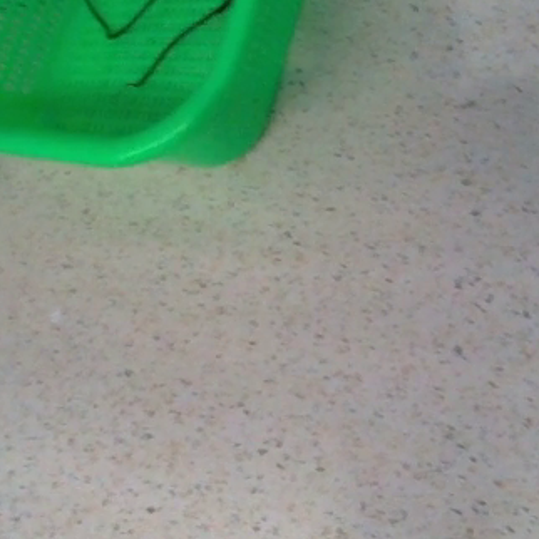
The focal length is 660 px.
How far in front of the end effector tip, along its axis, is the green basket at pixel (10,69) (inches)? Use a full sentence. The forward distance from the fingertips along the gripper's axis to the green basket at pixel (10,69) is 15.4 inches.
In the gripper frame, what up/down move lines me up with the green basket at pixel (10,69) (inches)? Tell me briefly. It's 2.5 inches down.
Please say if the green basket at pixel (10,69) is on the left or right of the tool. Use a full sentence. To reach the green basket at pixel (10,69), the hand has to go left.
